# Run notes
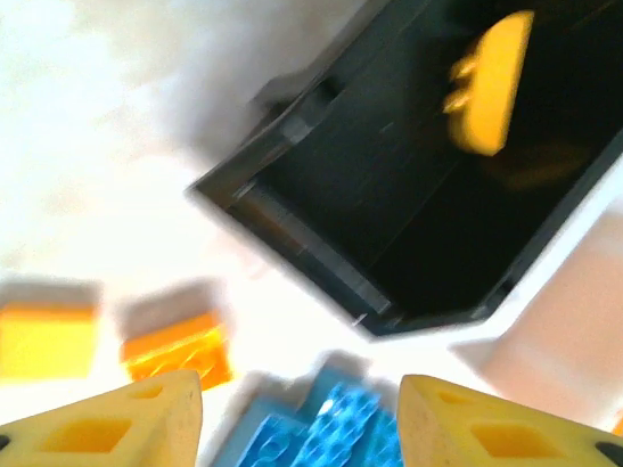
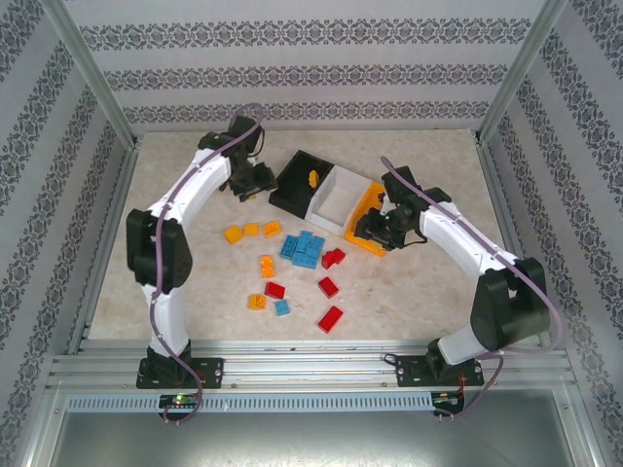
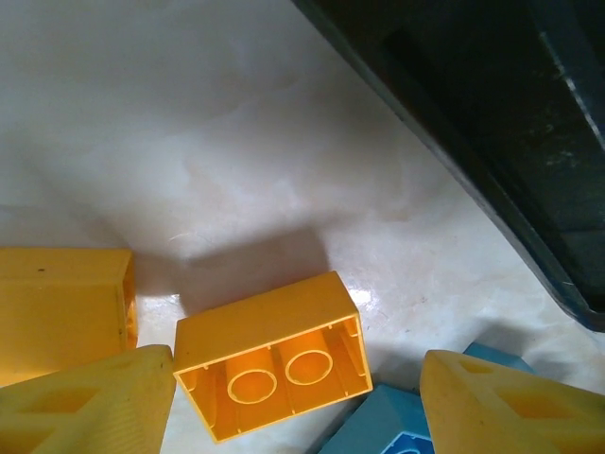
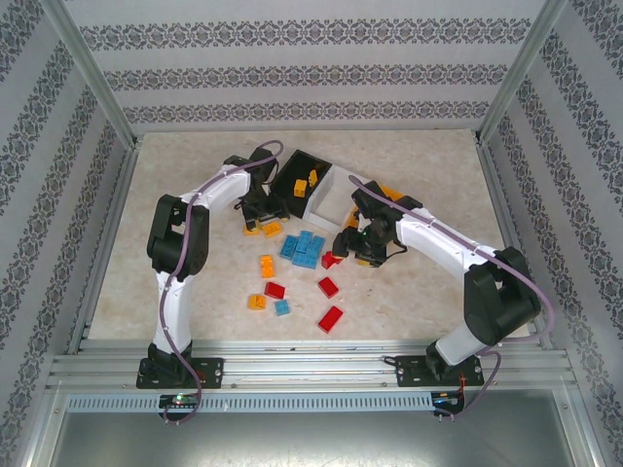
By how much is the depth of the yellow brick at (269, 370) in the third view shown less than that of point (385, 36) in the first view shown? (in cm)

4.6 cm

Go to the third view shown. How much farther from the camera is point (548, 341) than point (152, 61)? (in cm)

7.7 cm

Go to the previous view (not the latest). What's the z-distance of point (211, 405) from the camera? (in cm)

10.2 cm

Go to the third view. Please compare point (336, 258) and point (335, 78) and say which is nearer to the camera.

point (335, 78)

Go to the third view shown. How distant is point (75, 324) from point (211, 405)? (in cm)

4.2 cm

